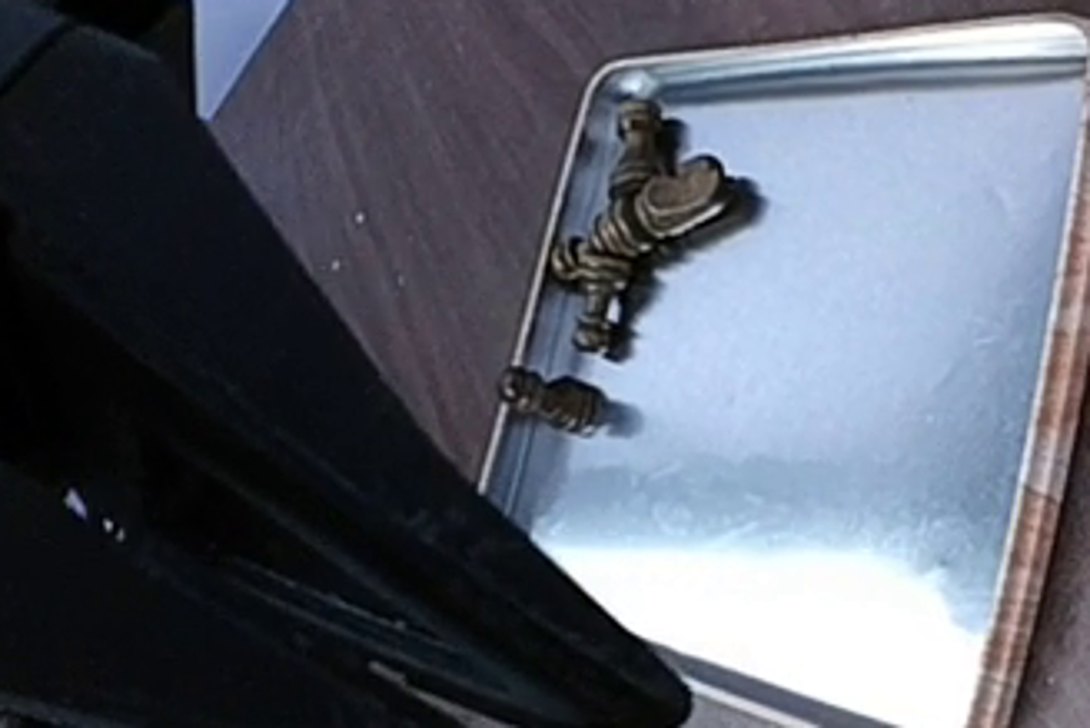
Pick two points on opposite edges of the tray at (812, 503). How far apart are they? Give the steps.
True size ≈ 17.2 cm
Edges: (723, 700), (878, 36)
Size in the image = √((878 - 723)² + (700 - 36)²) = 682 px
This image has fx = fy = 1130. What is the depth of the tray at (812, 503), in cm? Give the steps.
Distance = focal length × true size / size in the image = 1130 × 17.2 / 682 = 28.5 cm
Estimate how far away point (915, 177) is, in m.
0.267
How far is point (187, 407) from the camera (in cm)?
8.2
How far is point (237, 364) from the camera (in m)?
0.083
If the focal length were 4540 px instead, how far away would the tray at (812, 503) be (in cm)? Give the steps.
Distance = focal length × true size / size in the image = 4540 × 17.2 / 682 = 114.5 cm
